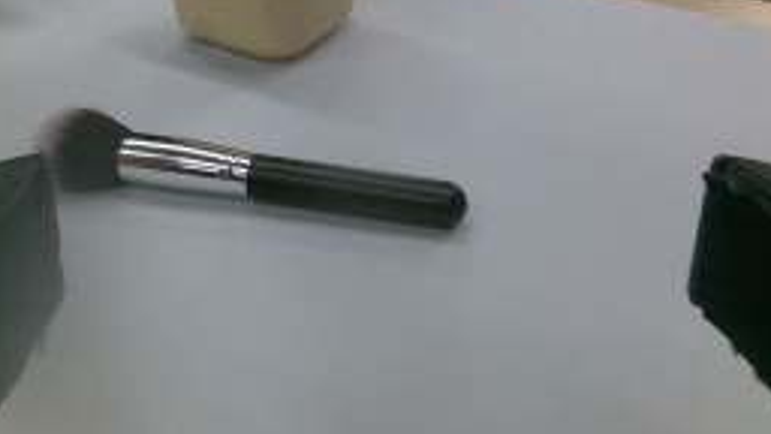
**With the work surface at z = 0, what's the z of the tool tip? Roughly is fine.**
The drop is 10 cm.

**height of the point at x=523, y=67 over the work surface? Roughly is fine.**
It's 0 cm up.

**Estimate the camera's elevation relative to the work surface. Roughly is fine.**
The camera is at 17 cm.

